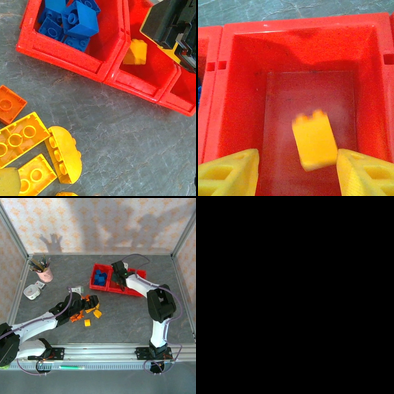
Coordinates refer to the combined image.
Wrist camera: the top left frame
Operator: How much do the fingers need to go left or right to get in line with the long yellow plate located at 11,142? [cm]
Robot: Left by 9.3 cm.
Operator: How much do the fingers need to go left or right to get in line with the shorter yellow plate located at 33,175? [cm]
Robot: Left by 7.5 cm.
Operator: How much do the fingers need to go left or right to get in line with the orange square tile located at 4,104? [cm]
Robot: Left by 10.9 cm.
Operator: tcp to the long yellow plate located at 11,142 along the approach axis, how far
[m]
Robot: 0.073 m.
